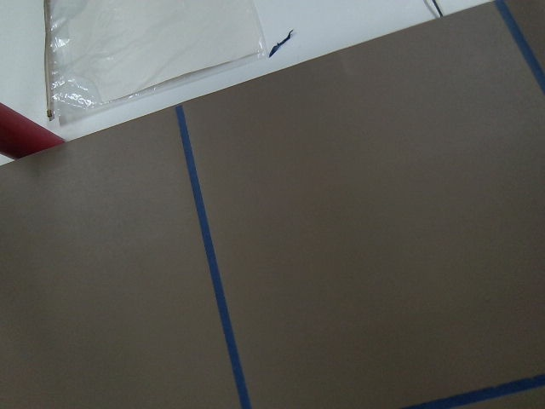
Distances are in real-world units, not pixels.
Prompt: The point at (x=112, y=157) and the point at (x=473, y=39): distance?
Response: About 44.8 cm

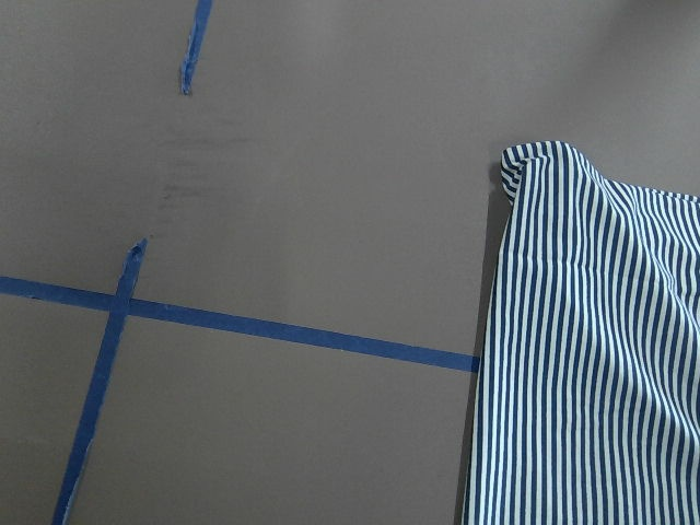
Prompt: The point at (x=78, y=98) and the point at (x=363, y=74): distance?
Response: About 18.9 cm

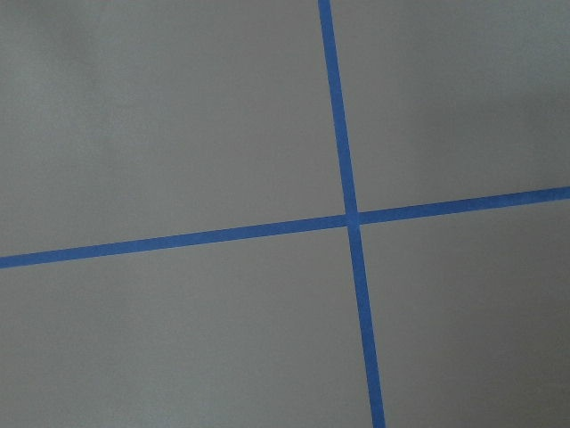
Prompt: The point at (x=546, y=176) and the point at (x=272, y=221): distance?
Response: About 22.0 cm

